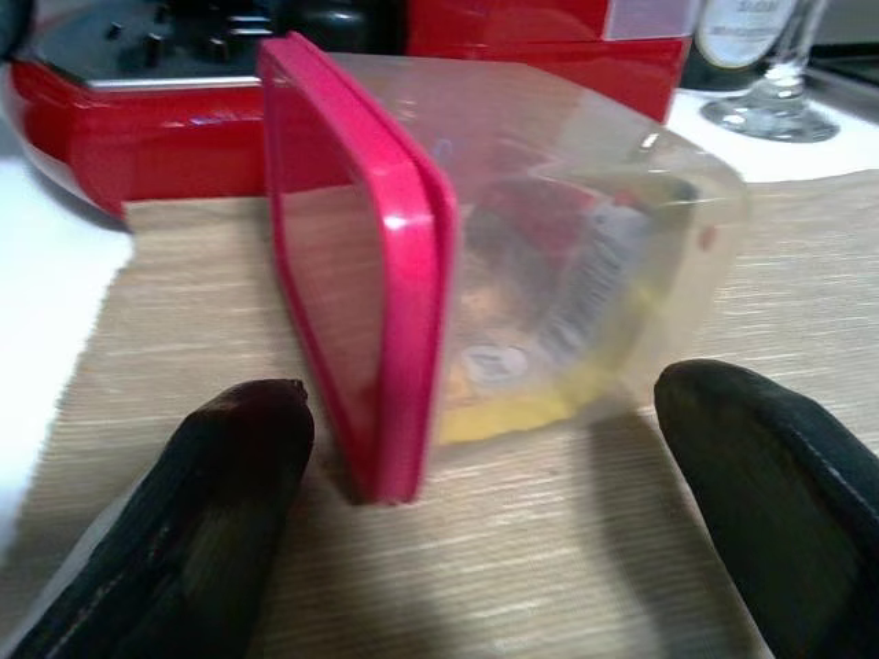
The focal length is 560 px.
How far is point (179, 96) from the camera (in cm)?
17.0
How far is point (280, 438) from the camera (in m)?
0.082
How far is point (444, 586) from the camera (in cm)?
9.2
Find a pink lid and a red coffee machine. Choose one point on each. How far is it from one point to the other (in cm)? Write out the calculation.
Pink lid: at (361, 199), depth ≈ 7.5 cm
Red coffee machine: at (132, 99), depth ≈ 16.7 cm
Difference across the image ≈ 10.0 cm
Depth difference = 16.7 - 7.5 = 9.2 cm
Distance = √(difference across the image² + depth difference²) = √(10.0² + 9.2²) = 13.6 cm
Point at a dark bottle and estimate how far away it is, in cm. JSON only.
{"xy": [736, 33], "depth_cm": 31.3}
